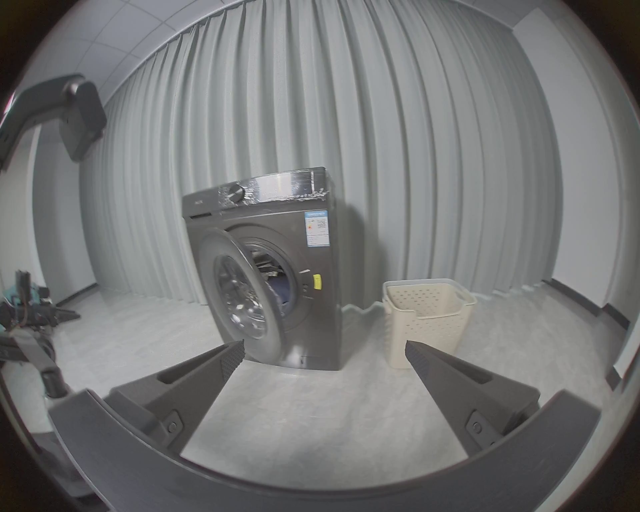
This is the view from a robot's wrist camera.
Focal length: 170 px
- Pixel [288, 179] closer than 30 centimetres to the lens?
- no
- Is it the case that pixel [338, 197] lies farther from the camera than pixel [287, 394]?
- yes
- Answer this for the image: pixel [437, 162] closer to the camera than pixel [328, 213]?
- no
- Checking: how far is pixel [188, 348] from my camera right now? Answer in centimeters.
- I'd say 85.1 centimetres.
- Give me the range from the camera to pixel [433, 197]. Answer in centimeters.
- Estimated at 92.4 centimetres.
